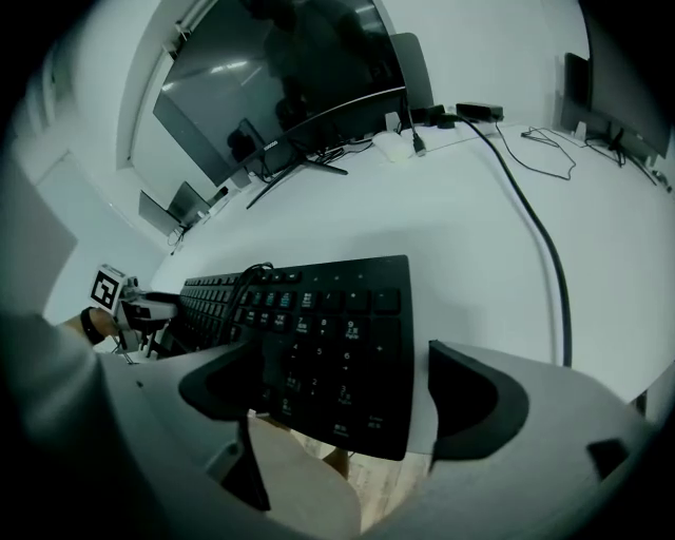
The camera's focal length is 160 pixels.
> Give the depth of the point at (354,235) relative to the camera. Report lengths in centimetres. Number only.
18.3
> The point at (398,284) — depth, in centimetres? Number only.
10.5
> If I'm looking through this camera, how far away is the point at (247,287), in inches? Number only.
5.6
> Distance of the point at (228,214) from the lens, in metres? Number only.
0.525
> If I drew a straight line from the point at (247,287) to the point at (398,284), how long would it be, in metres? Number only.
0.137
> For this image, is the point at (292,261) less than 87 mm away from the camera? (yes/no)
no
